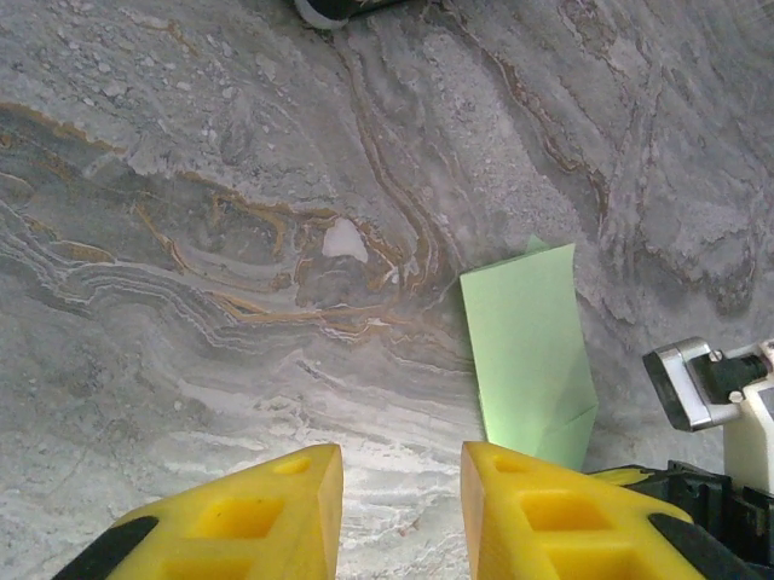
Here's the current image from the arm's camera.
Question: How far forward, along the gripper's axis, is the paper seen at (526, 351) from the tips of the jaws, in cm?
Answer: 14.7 cm

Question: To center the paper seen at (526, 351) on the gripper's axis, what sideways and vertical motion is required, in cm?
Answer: 6.8 cm right / 6.7 cm down

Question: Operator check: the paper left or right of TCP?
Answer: right

